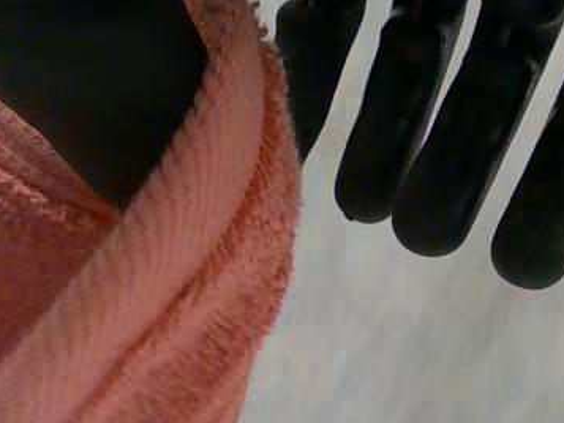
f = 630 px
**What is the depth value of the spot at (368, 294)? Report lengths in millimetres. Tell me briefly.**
Maybe 724 mm.

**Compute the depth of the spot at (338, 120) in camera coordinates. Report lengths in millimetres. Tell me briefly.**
It's 801 mm away.

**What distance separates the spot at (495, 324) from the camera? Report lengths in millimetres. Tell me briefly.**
634 mm from the camera.

